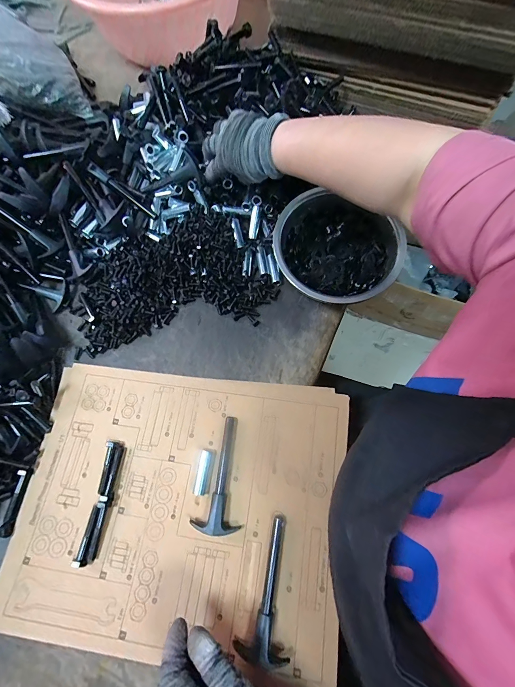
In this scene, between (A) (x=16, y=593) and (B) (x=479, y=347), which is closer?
(B) (x=479, y=347)

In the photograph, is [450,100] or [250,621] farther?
[450,100]

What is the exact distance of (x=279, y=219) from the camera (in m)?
0.431

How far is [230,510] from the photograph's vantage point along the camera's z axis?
352mm

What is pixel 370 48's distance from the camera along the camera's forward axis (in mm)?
469

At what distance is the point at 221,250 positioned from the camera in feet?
1.522

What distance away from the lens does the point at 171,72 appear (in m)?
0.493

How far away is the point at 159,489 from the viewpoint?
1.199ft

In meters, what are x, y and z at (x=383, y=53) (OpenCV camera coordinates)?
(0.193, -0.442, 0.469)

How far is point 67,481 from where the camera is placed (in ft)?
1.235

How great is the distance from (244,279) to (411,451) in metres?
0.322

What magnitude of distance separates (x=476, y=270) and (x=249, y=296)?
0.292 metres

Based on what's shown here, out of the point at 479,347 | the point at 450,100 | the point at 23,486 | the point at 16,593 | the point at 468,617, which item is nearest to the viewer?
the point at 468,617

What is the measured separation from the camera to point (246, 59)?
0.468 metres

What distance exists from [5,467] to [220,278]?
372 millimetres

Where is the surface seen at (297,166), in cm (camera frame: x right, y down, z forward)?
(4.7, -20.8, 36.2)

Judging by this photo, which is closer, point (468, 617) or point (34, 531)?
point (468, 617)

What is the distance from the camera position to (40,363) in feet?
1.460

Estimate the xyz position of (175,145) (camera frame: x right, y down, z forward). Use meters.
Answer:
(-0.129, -0.310, 0.486)

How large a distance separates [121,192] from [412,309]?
0.975 m

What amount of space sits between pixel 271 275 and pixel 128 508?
1.205 feet

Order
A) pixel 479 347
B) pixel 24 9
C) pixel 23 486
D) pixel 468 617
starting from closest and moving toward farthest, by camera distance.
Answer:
pixel 468 617, pixel 479 347, pixel 23 486, pixel 24 9

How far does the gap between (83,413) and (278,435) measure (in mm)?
260
